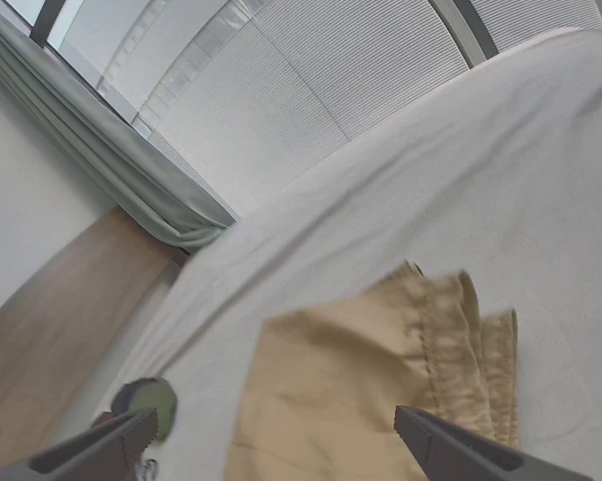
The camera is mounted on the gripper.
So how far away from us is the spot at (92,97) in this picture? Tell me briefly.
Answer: 0.908 meters from the camera.
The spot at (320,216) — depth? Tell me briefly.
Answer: 0.542 meters, roughly.
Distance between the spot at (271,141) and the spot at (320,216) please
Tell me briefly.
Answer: Somewhere around 0.714 meters.
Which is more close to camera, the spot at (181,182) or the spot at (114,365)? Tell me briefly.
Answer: It's the spot at (114,365).
